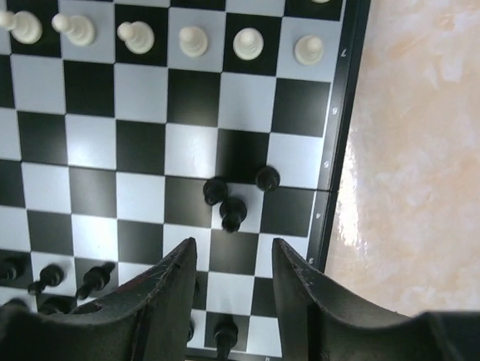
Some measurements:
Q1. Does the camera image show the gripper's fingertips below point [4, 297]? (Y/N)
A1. N

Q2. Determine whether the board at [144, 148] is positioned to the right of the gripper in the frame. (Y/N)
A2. N

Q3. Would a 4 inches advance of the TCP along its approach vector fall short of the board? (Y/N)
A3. N

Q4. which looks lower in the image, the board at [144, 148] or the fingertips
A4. the fingertips

